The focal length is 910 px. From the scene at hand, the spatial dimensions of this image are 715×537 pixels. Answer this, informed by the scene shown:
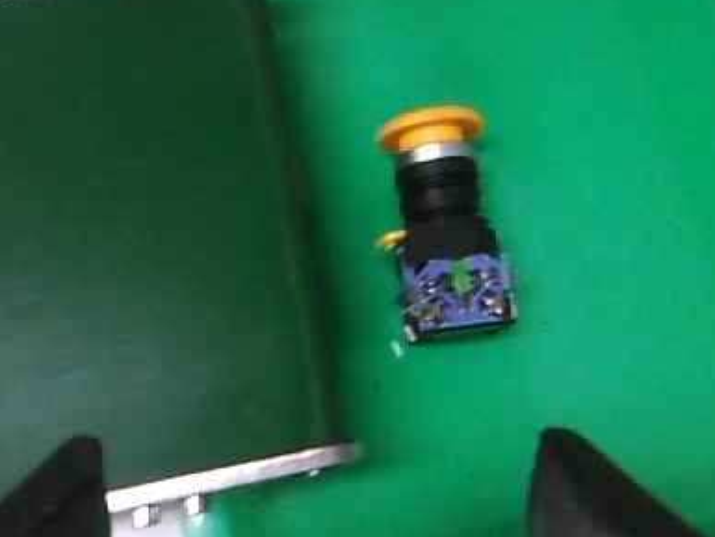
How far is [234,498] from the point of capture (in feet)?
0.937

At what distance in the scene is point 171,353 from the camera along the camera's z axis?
0.818 feet

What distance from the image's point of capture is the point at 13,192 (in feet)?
0.844

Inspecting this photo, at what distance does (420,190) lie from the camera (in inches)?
12.31

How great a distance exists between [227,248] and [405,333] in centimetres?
9.1

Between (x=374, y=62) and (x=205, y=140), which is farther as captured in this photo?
(x=374, y=62)

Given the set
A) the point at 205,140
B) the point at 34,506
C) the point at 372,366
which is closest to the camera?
the point at 34,506

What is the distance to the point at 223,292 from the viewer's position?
0.256 m

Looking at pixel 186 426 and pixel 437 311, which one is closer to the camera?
pixel 186 426

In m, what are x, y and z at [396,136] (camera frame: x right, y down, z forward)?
(0.014, -0.046, 0.319)

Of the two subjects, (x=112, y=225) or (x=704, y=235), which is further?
(x=704, y=235)

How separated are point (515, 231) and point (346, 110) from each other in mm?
79

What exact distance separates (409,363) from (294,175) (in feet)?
0.289

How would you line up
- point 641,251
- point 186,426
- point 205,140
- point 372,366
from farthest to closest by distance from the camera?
point 641,251, point 372,366, point 205,140, point 186,426

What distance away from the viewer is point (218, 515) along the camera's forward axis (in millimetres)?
275

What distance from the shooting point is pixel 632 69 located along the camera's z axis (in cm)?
36.9

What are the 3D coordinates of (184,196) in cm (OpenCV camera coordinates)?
(-5.0, -2.1, 26.3)

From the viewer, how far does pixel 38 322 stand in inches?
9.76

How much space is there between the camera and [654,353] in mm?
335

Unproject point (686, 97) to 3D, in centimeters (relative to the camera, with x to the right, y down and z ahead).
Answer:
(12.9, -6.7, 36.7)

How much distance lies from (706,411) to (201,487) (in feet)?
0.615

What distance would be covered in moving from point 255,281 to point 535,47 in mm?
174

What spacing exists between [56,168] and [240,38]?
0.069m
